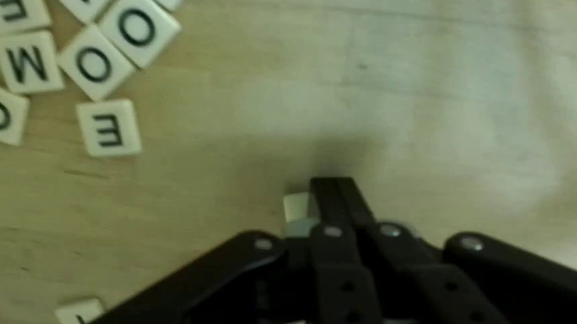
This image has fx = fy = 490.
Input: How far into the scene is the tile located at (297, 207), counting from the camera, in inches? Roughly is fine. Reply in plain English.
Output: From the viewpoint of this photo, the tile located at (297, 207) is 7 in away.
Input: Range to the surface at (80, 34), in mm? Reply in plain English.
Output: Looking through the camera, the surface at (80, 34) is about 152 mm away.
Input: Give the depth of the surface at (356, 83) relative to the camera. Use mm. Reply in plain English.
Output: Measured from the camera, the surface at (356, 83) is 161 mm away.
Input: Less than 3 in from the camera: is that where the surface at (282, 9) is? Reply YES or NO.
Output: NO
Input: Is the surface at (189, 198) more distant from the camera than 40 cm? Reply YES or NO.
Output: NO
